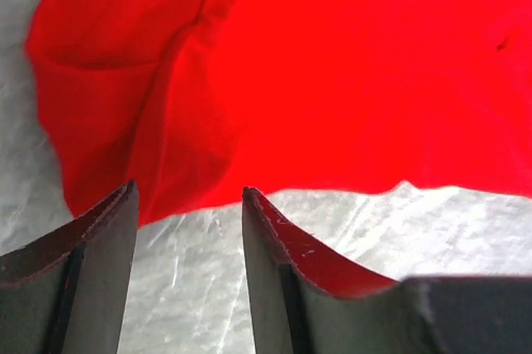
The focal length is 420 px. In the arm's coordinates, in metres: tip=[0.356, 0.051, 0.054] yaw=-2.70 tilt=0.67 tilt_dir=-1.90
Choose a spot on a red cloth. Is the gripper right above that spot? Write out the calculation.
Red cloth: at (341, 38)
Where the gripper would land: (170, 175)
Error right in the picture: about 0.096 m
Error up in the picture: about 0.044 m
Picture right, in the arm's axes = (cos(yaw), sin(yaw)) = (cos(-2.70), sin(-2.70)) = (-0.904, -0.427)
Picture up, in the arm's axes = (-sin(yaw), cos(yaw)) = (0.427, -0.904)
Move = error right * picture right + error up * picture up = 0.096 * (-0.904, -0.427) + 0.044 * (0.427, -0.904) = (-0.068, -0.081) m
Goal = tip + move = (0.356, 0.051) + (-0.068, -0.081) = (0.288, -0.030) m
Length of the move = sqrt((-0.068)^2 + (-0.081)^2) = 0.106 m
Lined up (within 0.02 m)? 0.106 >= 0.02, so no
